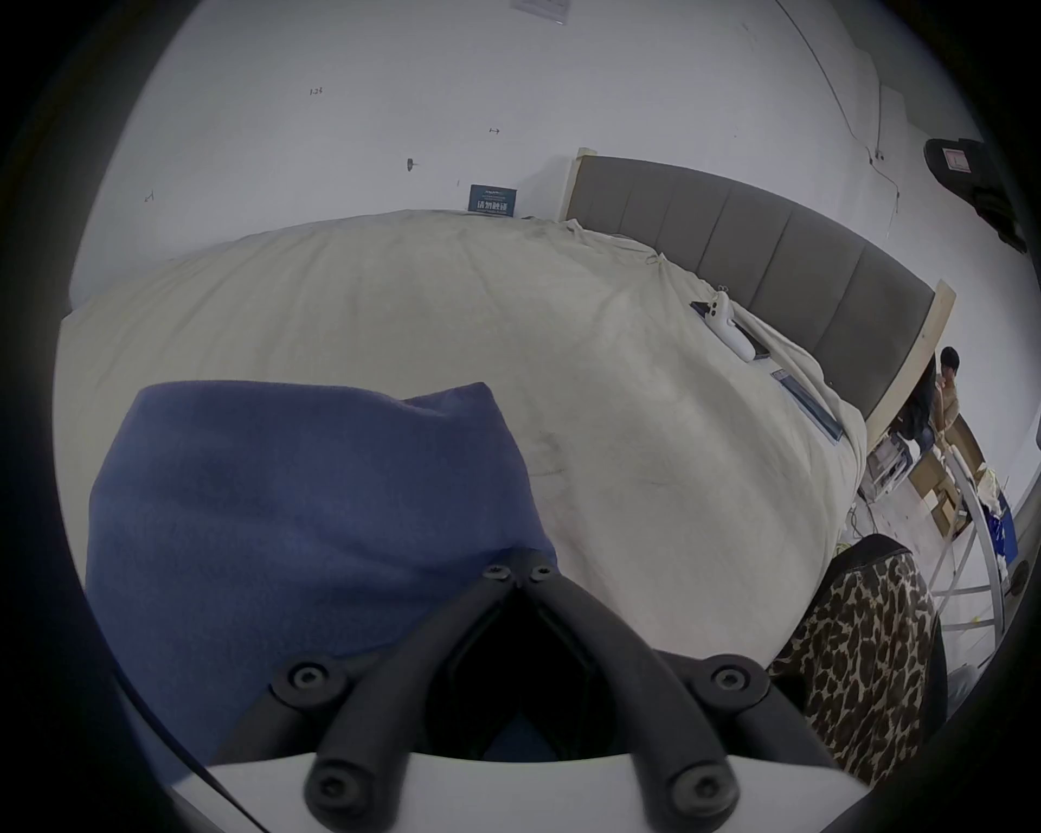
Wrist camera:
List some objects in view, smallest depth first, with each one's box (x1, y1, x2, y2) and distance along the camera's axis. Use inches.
white game controller: [704, 290, 756, 362], 16.0 in
dark blue box: [468, 184, 517, 217], 36.1 in

